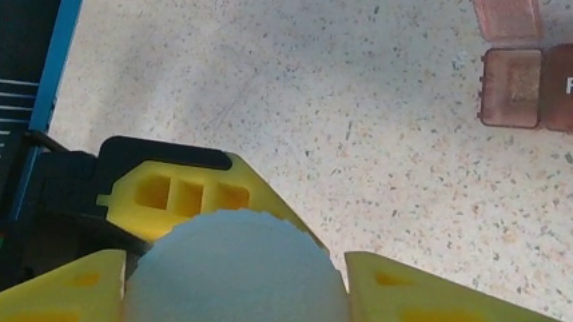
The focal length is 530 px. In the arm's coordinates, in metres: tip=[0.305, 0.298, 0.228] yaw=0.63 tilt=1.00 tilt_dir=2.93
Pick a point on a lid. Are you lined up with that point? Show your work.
Lid: at (505, 2)
Going straight down, the gripper lands at: (238, 281)
Offset right in the image: about -0.004 m
Offset up in the image: about 0.101 m
Image right, in the arm's axes = (cos(yaw), sin(yaw)) = (cos(0.63), sin(0.63)) = (0.808, 0.589)
Image up, in the arm's axes = (-sin(yaw), cos(yaw)) = (-0.589, 0.808)
Move = offset right * image right + offset up * image up = -0.004 * (0.808, 0.589) + 0.101 * (-0.589, 0.808) = (-0.063, 0.079) m
Goal = tip + move = (0.305, 0.298) + (-0.063, 0.079) = (0.242, 0.377) m
Length of the move = sqrt((-0.063)^2 + 0.079^2) = 0.101 m
Lined up (within 0.02 m)? 0.101 >= 0.02, so no
